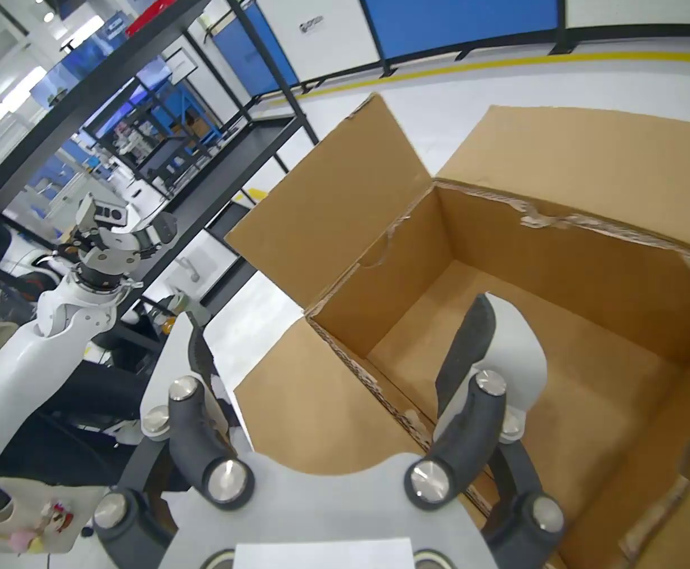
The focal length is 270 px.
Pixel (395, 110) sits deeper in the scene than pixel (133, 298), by 140.7 cm.
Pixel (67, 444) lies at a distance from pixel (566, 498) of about 94.4 cm.
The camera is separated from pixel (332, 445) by 21.7 cm.
